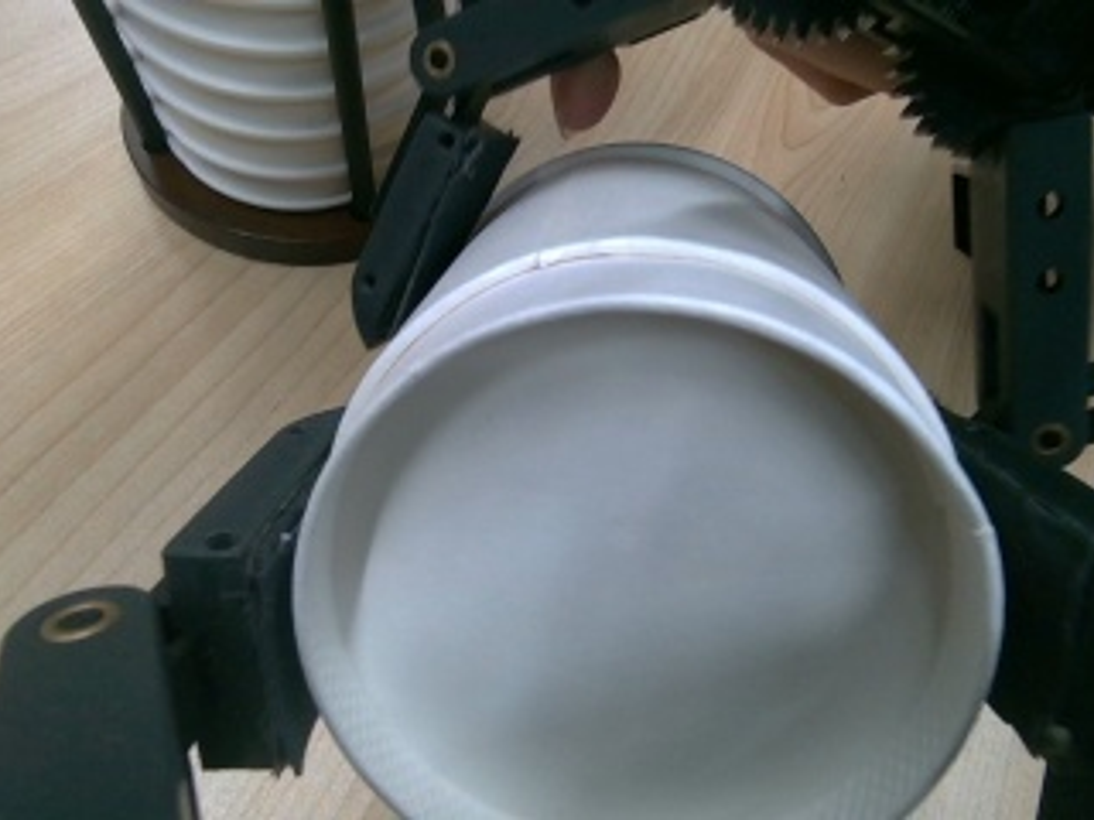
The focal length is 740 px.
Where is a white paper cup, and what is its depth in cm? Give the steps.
Position in the image: (647, 599)
Edge pixels: (319, 483), (965, 483)
Size in pixels = 965 - 319 = 646 px
True size ≈ 5.4 cm
Distance from the camera = focal length * true size / size in pixels = 740 * 5.4 / 646 = 6.2 cm
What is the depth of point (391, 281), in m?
0.120
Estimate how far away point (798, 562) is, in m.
0.066
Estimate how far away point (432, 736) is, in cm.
7.4
